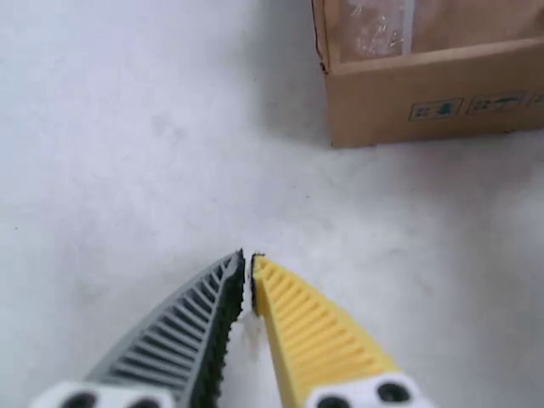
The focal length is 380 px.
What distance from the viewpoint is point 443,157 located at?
173 mm

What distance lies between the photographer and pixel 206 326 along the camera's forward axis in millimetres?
96

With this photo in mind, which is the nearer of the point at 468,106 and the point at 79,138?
the point at 468,106

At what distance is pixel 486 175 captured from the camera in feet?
0.539

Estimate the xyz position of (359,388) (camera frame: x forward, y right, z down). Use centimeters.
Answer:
(7.6, 1.7, 3.6)

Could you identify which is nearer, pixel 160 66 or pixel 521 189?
pixel 521 189

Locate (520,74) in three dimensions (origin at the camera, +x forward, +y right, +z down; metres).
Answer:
(0.131, 0.084, -0.045)

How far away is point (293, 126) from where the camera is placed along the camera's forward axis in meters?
0.201

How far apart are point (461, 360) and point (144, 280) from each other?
0.458 feet

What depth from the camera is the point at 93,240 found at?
204 millimetres

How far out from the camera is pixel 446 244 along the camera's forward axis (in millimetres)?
157

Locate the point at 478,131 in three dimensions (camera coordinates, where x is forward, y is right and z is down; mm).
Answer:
(163, 87, -32)

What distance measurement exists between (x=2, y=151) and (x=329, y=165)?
0.712 feet

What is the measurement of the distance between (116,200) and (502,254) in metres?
0.187

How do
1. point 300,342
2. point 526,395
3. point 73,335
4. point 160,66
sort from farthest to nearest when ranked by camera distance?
point 160,66 → point 73,335 → point 526,395 → point 300,342

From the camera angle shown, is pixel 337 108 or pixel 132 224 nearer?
pixel 337 108

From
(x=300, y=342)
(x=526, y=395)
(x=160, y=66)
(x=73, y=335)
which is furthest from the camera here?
(x=160, y=66)

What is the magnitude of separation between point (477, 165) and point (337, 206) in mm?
63

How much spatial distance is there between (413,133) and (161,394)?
0.139m

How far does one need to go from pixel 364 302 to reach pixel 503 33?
0.491 feet

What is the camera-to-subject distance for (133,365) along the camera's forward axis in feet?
0.274

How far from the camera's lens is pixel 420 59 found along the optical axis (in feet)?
0.408

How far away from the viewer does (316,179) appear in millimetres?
185
